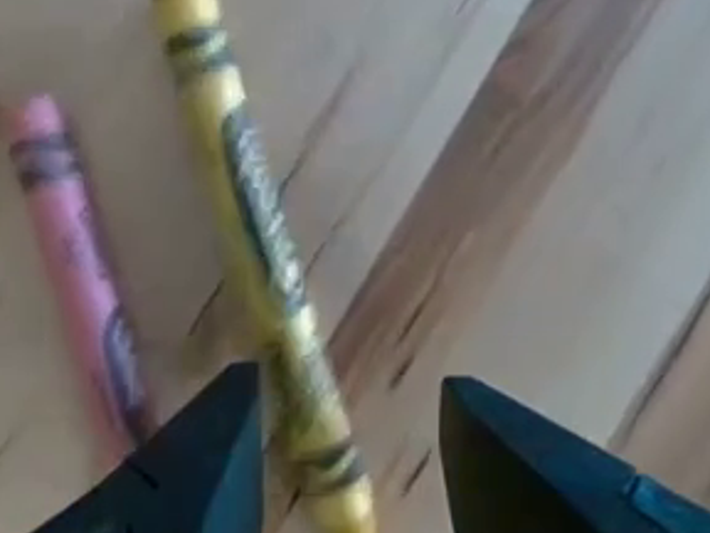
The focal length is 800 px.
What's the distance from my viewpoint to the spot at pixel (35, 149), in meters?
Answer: Around 0.11 meters
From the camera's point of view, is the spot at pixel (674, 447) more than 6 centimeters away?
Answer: Yes
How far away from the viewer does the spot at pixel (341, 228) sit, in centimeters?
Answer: Around 12 centimeters
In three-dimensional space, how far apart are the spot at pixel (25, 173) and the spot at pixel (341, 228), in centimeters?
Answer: Around 5 centimeters
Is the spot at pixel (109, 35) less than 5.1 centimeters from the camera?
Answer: No
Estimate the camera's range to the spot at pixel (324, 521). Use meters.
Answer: Around 0.12 meters
